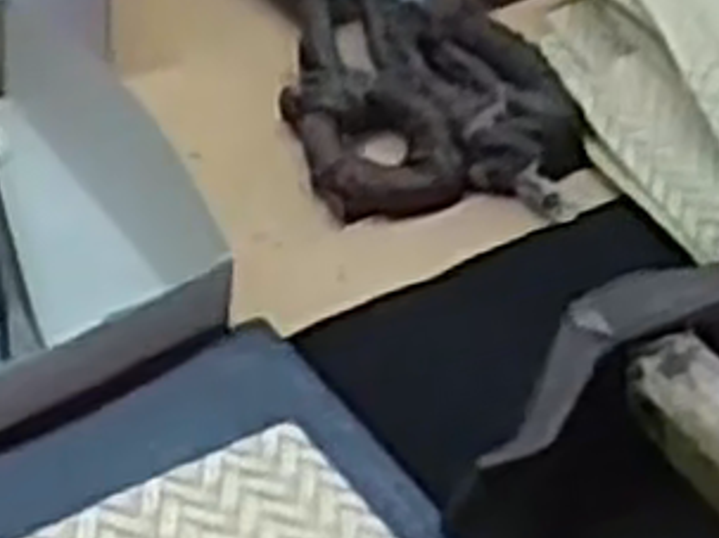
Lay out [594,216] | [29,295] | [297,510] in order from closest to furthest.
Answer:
[297,510] → [29,295] → [594,216]

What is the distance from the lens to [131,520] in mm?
405

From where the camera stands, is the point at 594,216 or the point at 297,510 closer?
the point at 297,510

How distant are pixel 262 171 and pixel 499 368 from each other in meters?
0.097

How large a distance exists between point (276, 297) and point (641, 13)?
14.4 cm

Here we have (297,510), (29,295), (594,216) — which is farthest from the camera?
(594,216)

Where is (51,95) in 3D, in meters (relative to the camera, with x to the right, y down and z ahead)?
(-0.087, -0.049, 0.515)

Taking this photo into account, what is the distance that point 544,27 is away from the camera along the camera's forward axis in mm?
579

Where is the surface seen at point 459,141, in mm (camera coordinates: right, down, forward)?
(28, -36, 523)

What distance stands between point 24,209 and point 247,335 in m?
0.083

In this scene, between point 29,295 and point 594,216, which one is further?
point 594,216

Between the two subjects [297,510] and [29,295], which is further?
[29,295]

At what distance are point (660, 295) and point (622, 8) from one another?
11.9cm

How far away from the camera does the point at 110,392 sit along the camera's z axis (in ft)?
1.423

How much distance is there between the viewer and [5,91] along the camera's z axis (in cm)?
52.3

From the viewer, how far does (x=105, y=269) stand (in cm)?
48.2

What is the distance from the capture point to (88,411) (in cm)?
42.8

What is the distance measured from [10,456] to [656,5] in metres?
0.242

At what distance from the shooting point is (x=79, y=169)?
50.7 cm

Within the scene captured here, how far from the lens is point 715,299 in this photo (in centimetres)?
46.2

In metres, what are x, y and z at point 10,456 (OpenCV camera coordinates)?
(-0.080, 0.043, 0.417)

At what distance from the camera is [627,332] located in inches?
17.47

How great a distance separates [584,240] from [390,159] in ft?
0.195
